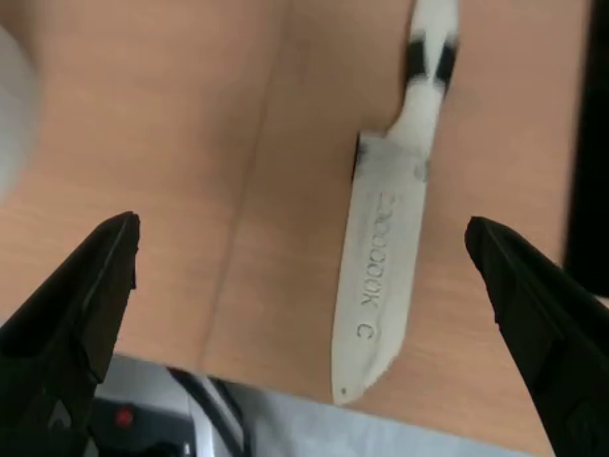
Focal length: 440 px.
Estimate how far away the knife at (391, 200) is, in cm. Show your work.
Physical span ≈ 4.5 cm
Endpoints: (352, 194), (423, 206)
Span in pixels = √((423 − 352)² + (206 − 194)²) = 72 px
Distance = focal length × physical span / span in pixels = 440 × 4.5 / 72 = 27.5 cm
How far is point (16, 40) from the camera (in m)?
0.313
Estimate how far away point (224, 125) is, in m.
0.299
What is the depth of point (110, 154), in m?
0.295
